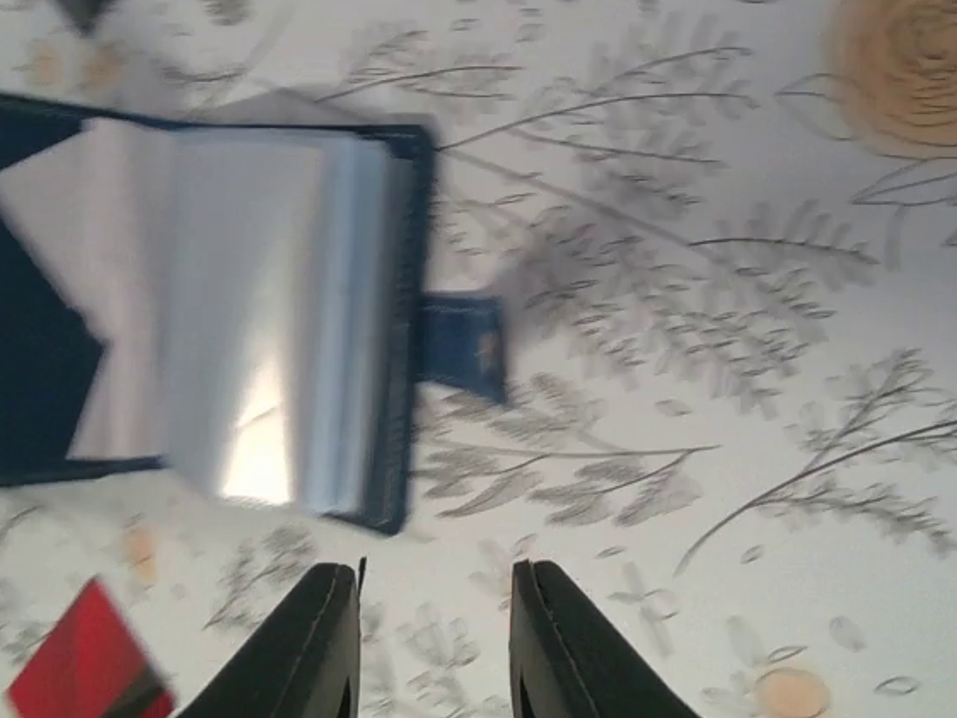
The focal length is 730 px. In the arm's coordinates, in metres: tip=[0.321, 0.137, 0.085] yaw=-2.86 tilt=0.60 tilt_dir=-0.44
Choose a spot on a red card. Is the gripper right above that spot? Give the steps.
Red card: pixel (87, 683)
Where the gripper would land: (608, 469)
Error right in the image ~ -0.187 m
Error up in the image ~ -0.097 m
Image right, in the arm's axes = (cos(yaw), sin(yaw)) = (cos(-2.86), sin(-2.86)) = (-0.961, -0.278)
Image up, in the arm's axes = (-sin(yaw), cos(yaw)) = (0.278, -0.961)
Move = error right * image right + error up * image up = -0.187 * (-0.961, -0.278) + (-0.097) * (0.278, -0.961) = (0.153, 0.145) m
Goal = tip + move = (0.321, 0.137) + (0.153, 0.145) = (0.474, 0.282) m
Distance to move = sqrt(0.153**2 + 0.145**2) = 0.211 m
Lined up (within 0.02 m)? 0.211 >= 0.02, so no
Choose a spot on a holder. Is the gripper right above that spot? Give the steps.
Holder: pixel (130, 316)
Where the gripper would land: (608, 469)
Error right in the image ~ -0.128 m
Error up in the image ~ 0.035 m
Image right, in the arm's axes = (cos(yaw), sin(yaw)) = (cos(-2.86), sin(-2.86)) = (-0.961, -0.278)
Image up, in the arm's axes = (-sin(yaw), cos(yaw)) = (0.278, -0.961)
Move = error right * image right + error up * image up = -0.128 * (-0.961, -0.278) + 0.035 * (0.278, -0.961) = (0.133, 0.002) m
Goal = tip + move = (0.321, 0.137) + (0.133, 0.002) = (0.454, 0.139) m
Distance to move = sqrt(0.133**2 + 0.002**2) = 0.133 m
Lined up (within 0.02 m)? 0.133 >= 0.02, so no
